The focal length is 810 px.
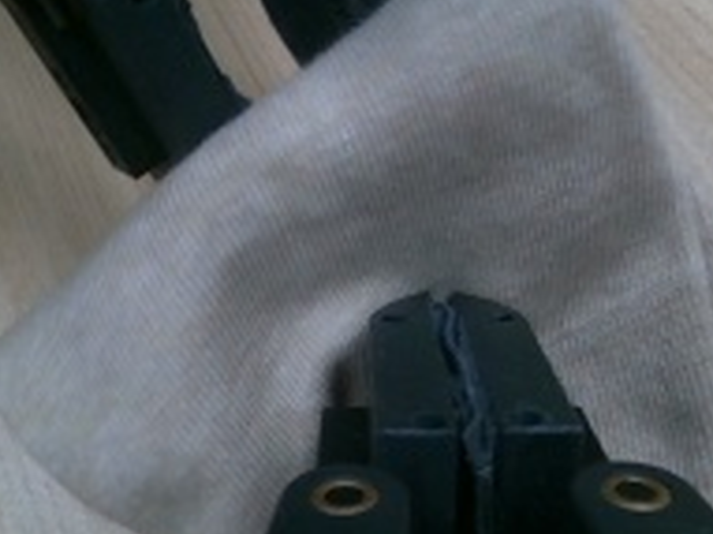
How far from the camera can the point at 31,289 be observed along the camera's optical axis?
0.134 metres

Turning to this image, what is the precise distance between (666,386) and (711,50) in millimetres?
85

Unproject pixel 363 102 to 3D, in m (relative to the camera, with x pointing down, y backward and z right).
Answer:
(-0.017, -0.086, 0.001)

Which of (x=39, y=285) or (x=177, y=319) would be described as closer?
(x=177, y=319)

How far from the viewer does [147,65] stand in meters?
0.091

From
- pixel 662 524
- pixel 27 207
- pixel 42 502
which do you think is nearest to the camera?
pixel 662 524

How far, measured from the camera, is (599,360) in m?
0.090

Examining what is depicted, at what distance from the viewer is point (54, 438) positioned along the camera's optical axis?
84 millimetres

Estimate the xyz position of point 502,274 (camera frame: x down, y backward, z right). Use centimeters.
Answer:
(0.1, -8.8, 1.6)

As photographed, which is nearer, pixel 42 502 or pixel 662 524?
pixel 662 524

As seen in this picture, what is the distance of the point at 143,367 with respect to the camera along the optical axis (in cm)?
8.4

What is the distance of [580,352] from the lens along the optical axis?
0.297 feet

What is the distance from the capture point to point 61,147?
147mm

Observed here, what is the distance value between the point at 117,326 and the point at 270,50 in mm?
82

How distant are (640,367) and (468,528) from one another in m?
0.032

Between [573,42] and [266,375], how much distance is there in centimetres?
4.7

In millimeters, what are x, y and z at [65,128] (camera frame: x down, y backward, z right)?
(-25, -149, -53)

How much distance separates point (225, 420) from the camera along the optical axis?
0.083 meters

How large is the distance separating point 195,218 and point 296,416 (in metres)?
0.023

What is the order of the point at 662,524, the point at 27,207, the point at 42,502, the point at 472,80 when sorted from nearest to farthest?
the point at 662,524, the point at 472,80, the point at 42,502, the point at 27,207

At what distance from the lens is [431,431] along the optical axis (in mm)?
66

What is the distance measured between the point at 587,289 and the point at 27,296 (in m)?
0.091
